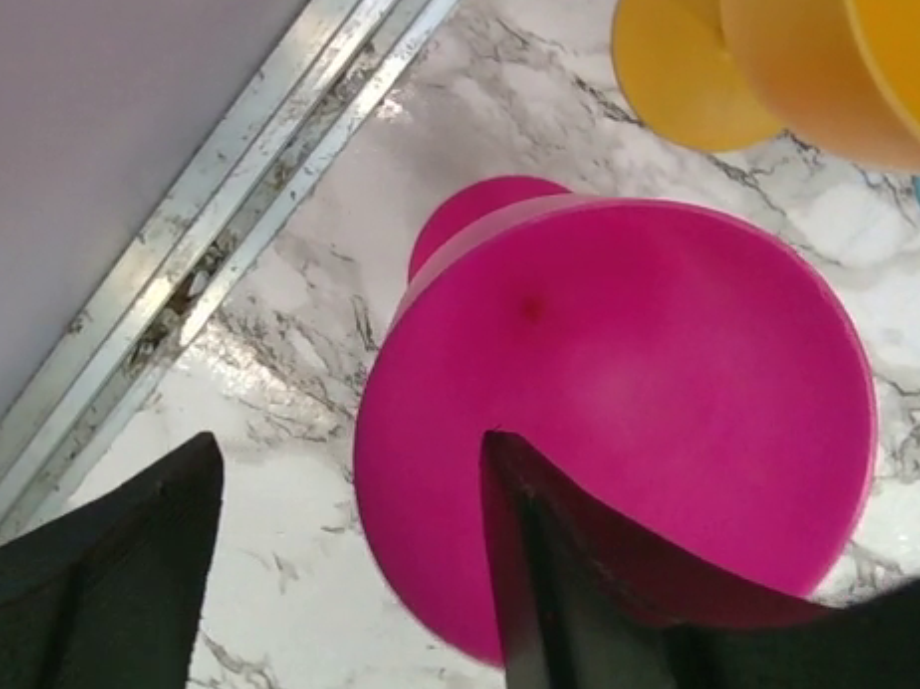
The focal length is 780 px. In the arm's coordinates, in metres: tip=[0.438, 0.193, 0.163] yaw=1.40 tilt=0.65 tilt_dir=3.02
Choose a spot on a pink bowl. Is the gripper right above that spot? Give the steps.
Pink bowl: pixel (664, 349)
Where the gripper would land: (381, 315)
Offset right in the picture ≈ 0.059 m
Offset up in the picture ≈ 0.019 m, after correcting for the viewing angle (in raw pixels, the point is below the landing spot)
Picture right, in the arm's axes = (cos(yaw), sin(yaw)) = (cos(1.40), sin(1.40)) = (0.170, 0.985)
Picture up, in the arm's axes = (-sin(yaw), cos(yaw)) = (-0.985, 0.170)
Move = offset right × picture right + offset up × picture up = 0.059 × (0.170, 0.985) + 0.019 × (-0.985, 0.170) = (-0.009, 0.061) m
Target = tip + move = (0.438, 0.193) + (-0.009, 0.061) = (0.429, 0.254) m
Length of the move = √((-0.009)² + 0.061²) = 0.062 m
Lined up (within 0.02 m)? 0.062 ≥ 0.02, so no
